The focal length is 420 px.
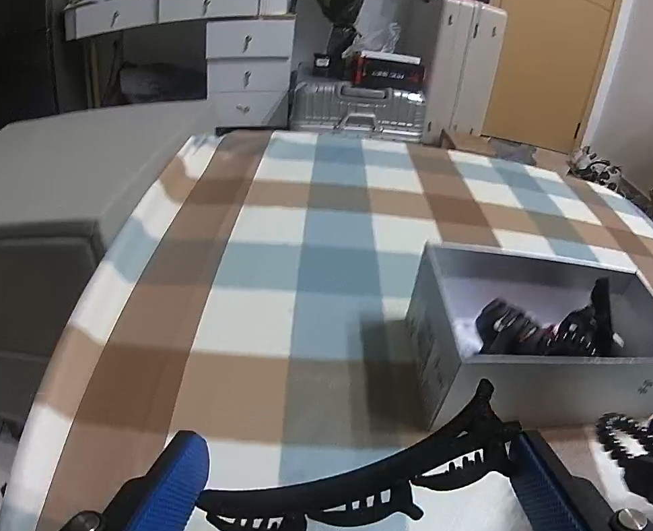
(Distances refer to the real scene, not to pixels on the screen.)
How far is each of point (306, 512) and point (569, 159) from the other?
2.632m

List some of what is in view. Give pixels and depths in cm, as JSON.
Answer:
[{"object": "clip", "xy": [378, 486], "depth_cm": 9.7}]

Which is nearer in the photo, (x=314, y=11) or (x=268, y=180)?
(x=268, y=180)

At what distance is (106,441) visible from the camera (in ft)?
0.630

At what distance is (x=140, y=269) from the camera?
315 millimetres

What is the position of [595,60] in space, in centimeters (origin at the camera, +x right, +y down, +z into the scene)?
(152.6, -128.7, 186.0)

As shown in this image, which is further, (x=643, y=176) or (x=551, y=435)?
(x=643, y=176)

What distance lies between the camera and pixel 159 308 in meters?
0.280

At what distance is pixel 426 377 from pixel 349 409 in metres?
0.048

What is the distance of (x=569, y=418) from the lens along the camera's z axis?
0.689 feet

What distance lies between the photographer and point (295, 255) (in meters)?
0.342

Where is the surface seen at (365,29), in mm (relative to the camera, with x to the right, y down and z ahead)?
(166, -1185, 1830)

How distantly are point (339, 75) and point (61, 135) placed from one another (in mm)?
1168

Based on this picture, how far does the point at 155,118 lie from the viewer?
19.57 inches

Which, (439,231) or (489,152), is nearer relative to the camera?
(439,231)

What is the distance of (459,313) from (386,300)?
5.4 cm

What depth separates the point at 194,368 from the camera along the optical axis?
0.240 meters

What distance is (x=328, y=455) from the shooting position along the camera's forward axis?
199 mm
